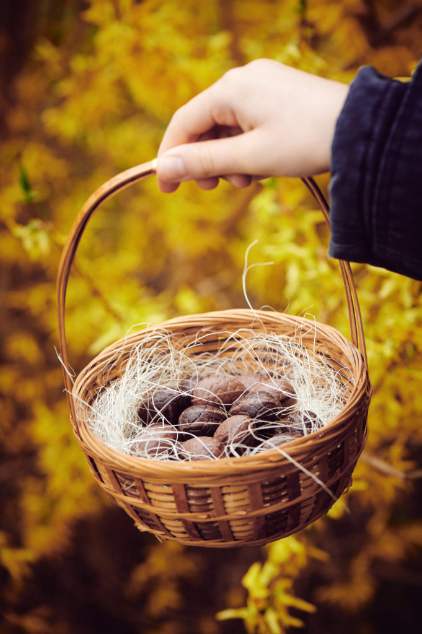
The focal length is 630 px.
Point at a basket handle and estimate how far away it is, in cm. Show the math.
Position in the image: (128, 181)
Endpoints: (64, 249), (351, 275)
Apparent size = √((351 − 64)² + (275 − 249)²) = 288 px
Actual size ≈ 18.1 cm
Distance from the camera = focal length × actual size ÷ apparent size = 630 × 18.1 ÷ 288 = 39.6 cm
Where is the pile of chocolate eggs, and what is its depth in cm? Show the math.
Position in the image: (219, 418)
Endpoints: (139, 427), (314, 414)
Apparent size = √((314 − 139)² + (427 − 414)²) = 175 px
Actual size ≈ 11.6 cm
Distance from the camera = focal length × actual size ÷ apparent size = 630 × 11.6 ÷ 175 = 41.8 cm
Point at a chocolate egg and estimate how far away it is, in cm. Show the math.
Position in the image: (217, 390)
Endpoints: (191, 394), (243, 386)
Apparent size = √((243 − 191)² + (394 − 386)²) = 53 px
Actual size ≈ 3.7 cm
Distance from the camera = focal length × actual size ÷ apparent size = 630 × 3.7 ÷ 53 = 44.0 cm
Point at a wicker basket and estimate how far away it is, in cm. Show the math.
Position in the image: (226, 482)
Endpoints: (61, 260), (315, 517)
Apparent size = √((315 − 61)² + (517 − 260)²) = 361 px
Actual size ≈ 19.9 cm
Distance from the camera = focal length × actual size ÷ apparent size = 630 × 19.9 ÷ 361 = 34.7 cm
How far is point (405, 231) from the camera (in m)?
0.33
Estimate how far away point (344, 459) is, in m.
0.36
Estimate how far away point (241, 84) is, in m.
0.35
